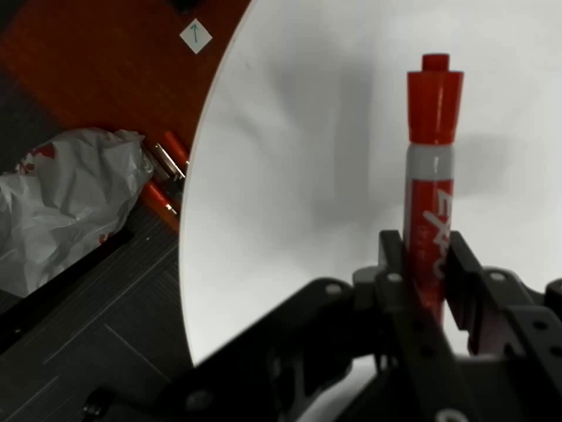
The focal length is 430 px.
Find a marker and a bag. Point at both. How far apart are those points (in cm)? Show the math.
Marker: pixel (429, 170), depth ≈ 14.1 cm
Bag: pixel (62, 205), depth ≈ 77.2 cm
Difference across the image ≈ 53.0 cm
Depth difference = 77.2 - 14.1 = 63.1 cm
Distance = √(difference across the image² + depth difference²) = √(53.0² + 63.1²) = 82.4 cm
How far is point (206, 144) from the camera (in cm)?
21.6
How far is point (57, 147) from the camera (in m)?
0.80
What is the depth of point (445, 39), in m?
0.20
